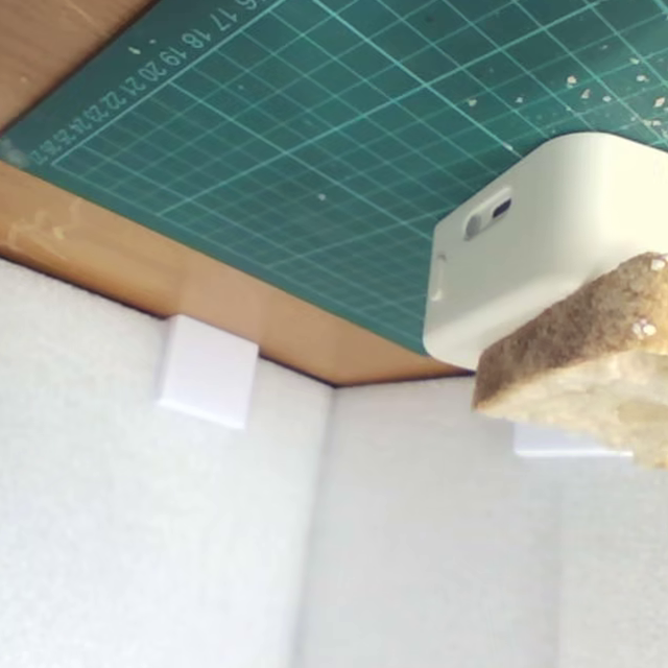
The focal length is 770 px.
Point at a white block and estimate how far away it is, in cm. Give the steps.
Pixel: (209, 363)
Edges: (199, 417), (215, 327)
Size in the image = sqrt((215 - 199)^2 + (417 - 327)^2) = 91 px
Real size: about 6.5 cm
Distance from the camera = focal length * real size / size in the image = 770 * 6.5 / 91 = 55.0 cm
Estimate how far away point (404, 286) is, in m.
0.428
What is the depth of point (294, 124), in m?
0.303
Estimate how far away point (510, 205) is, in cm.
29.8
